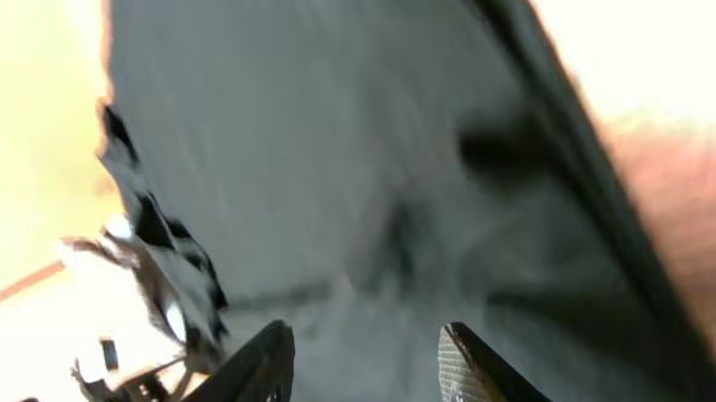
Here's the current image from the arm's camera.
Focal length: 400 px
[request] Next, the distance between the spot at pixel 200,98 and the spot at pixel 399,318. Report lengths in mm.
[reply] Estimated: 160 millimetres.
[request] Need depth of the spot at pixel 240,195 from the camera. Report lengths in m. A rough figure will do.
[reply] Depth: 0.23 metres.
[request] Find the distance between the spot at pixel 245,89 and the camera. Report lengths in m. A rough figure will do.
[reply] Roughly 0.18 metres.
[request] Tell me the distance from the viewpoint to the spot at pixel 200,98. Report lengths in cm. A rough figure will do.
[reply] Close to 22 centimetres.
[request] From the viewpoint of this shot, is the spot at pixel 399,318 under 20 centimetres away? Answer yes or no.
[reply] yes
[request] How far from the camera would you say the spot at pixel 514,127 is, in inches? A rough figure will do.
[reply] Looks like 3 inches.
